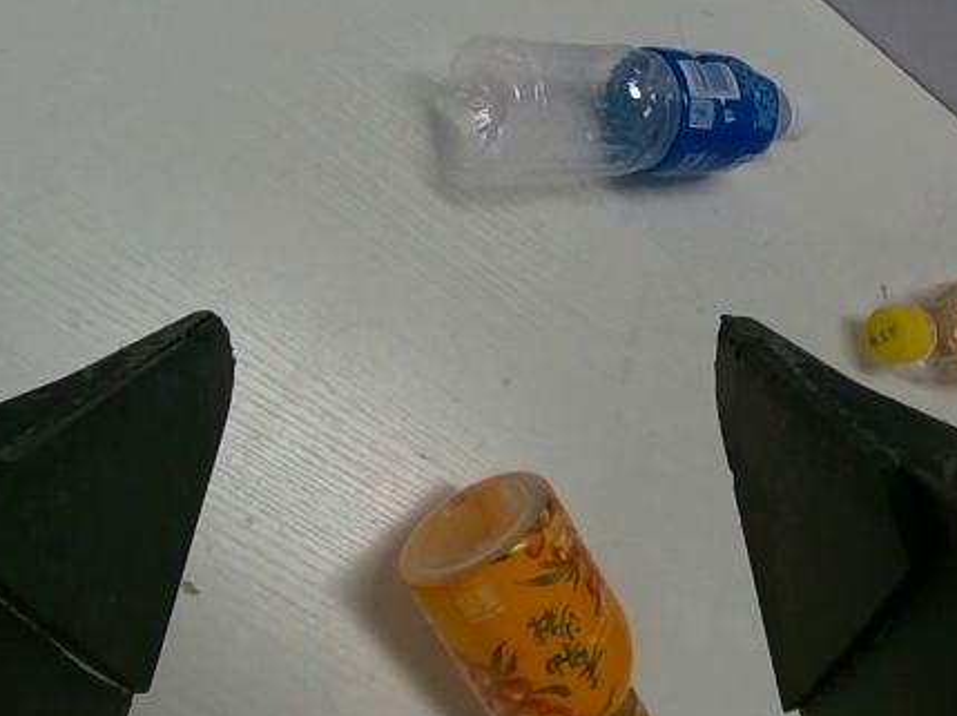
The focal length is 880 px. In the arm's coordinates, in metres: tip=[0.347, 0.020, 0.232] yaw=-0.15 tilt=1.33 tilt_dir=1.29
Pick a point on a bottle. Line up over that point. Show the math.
Bottle: pixel (509, 589)
Going straight down, the gripper lands at: (220, 486)
Gap right in the image ≈ 0.086 m
Gap up in the image ≈ -0.036 m
Image right, in the arm's axes = (cos(yaw), sin(yaw)) = (cos(-0.15), sin(-0.15)) = (0.989, -0.149)
Image up, in the arm's axes = (-sin(yaw), cos(yaw)) = (0.149, 0.989)
Move = gap right × image right + gap up × image up = 0.086 × (0.989, -0.149) + (-0.036) × (0.149, 0.989) = (0.080, -0.048) m
Goal = tip + move = (0.347, 0.020) + (0.080, -0.048) = (0.427, -0.028) m
Length of the move = √(0.080² + (-0.048)²) = 0.093 m
Lined up to begin with (within 0.02 m)? 0.093 ≥ 0.02, so no
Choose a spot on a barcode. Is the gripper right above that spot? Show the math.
Barcode: pixel (712, 81)
Going straight down, the gripper lands at: (220, 486)
Gap right in the image ≈ 0.191 m
Gap up in the image ≈ 0.194 m
Image right, in the arm's axes = (cos(yaw), sin(yaw)) = (cos(-0.15), sin(-0.15)) = (0.989, -0.149)
Image up, in the arm's axes = (-sin(yaw), cos(yaw)) = (0.149, 0.989)
Move = gap right × image right + gap up × image up = 0.191 × (0.989, -0.149) + 0.194 × (0.149, 0.989) = (0.218, 0.163) m
Goal = tip + move = (0.347, 0.020) + (0.218, 0.163) = (0.565, 0.183) m
Length of the move = √(0.218² + 0.163²) = 0.272 m
Lined up (within 0.02 m)? 0.272 ≥ 0.02, so no
